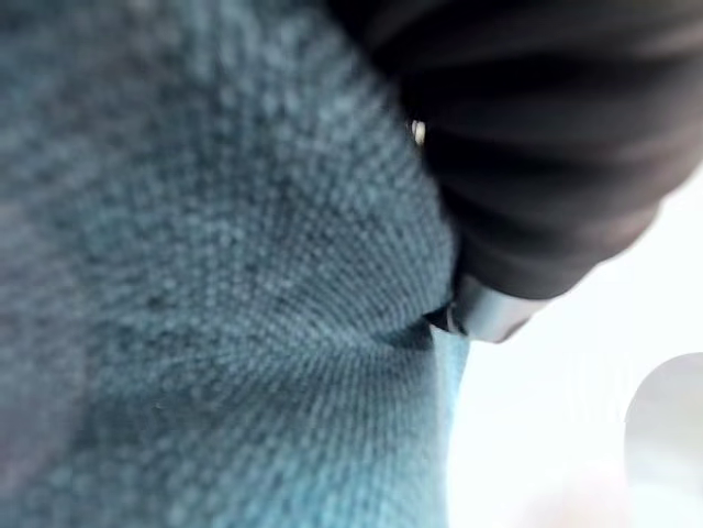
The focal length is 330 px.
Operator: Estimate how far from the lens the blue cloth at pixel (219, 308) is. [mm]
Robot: Looks like 58 mm.
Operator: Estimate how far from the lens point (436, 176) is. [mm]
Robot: Looks like 63 mm.
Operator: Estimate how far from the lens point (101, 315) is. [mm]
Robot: Looks like 52 mm.
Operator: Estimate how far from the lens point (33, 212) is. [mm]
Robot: Looks like 46 mm.
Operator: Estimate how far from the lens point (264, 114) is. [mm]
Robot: Looks like 50 mm.
